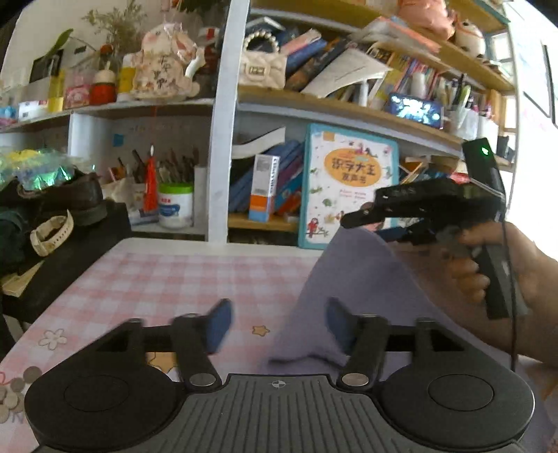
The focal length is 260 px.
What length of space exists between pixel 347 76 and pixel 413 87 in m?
0.250

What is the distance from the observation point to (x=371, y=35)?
0.473m

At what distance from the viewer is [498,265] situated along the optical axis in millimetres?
168

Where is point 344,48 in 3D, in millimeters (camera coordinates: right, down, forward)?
(161, -480, 506)

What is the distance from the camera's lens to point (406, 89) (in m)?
0.566

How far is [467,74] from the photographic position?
0.567 metres

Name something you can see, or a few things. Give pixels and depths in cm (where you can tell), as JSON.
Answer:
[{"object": "black box", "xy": [70, 251], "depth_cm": 31.8}, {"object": "lavender knit garment", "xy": [349, 279]}, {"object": "pink checked table", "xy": [157, 279], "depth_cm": 36.1}]

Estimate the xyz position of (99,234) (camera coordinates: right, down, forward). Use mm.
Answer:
(-331, -10, 394)

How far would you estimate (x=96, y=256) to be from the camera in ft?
1.238

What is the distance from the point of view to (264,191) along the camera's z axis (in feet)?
1.814

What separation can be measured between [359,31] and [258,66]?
29.6 centimetres

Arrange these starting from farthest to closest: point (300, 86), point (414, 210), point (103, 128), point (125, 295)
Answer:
point (103, 128)
point (300, 86)
point (125, 295)
point (414, 210)

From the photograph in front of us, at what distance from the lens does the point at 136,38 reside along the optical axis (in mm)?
469

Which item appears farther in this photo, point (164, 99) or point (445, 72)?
point (445, 72)

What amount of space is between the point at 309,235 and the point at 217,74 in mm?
394

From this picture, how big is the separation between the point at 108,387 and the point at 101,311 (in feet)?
0.921

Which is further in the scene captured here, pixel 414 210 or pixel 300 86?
pixel 300 86

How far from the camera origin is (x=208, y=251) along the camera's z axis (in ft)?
1.603
